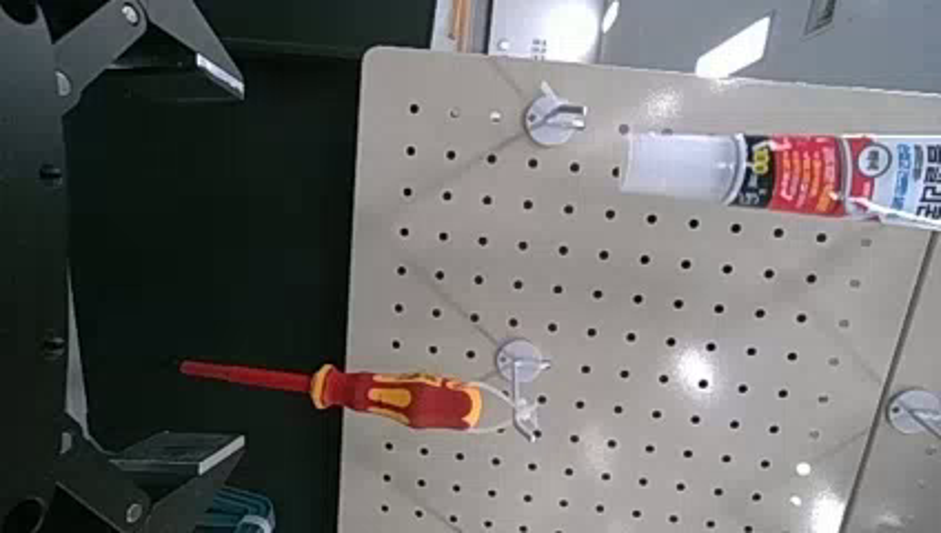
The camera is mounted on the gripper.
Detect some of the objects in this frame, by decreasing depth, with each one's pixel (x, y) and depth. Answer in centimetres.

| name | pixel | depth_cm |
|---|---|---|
| metal pegboard hook | [520, 363] | 35.9 |
| beige pegboard | [715, 367] | 35.2 |
| metal pegboard hook | [551, 121] | 32.5 |
| red yellow screwdriver | [416, 400] | 27.5 |

